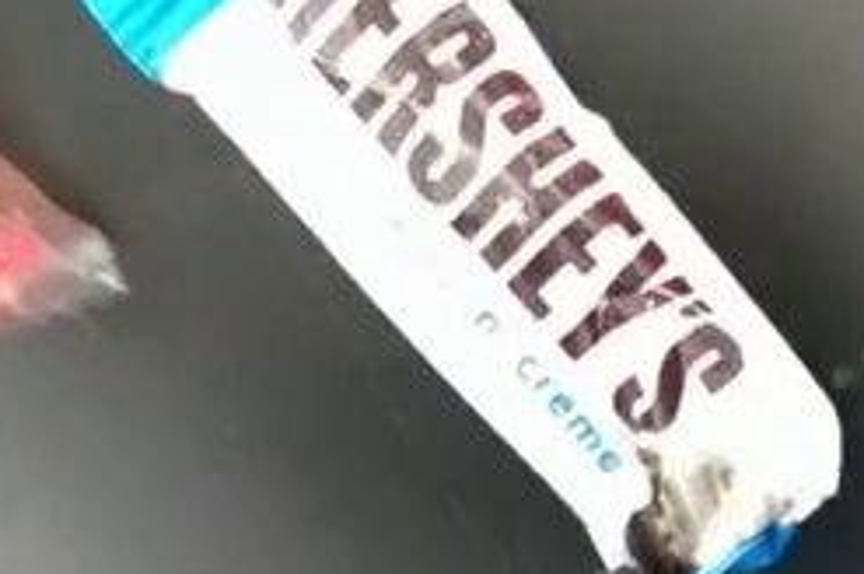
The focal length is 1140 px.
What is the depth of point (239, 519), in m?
0.126
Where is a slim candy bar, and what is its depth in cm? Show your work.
Pixel: (309, 8)
Edges: (382, 308), (599, 121)
Span in pixels = √((599 - 382)² + (308 - 121)²) = 286 px
Actual span ≈ 2.6 cm
Distance from the camera = focal length · actual span / span in pixels = 1140 · 2.6 / 286 = 10.4 cm
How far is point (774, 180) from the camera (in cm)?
11.2
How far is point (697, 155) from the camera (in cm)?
11.2
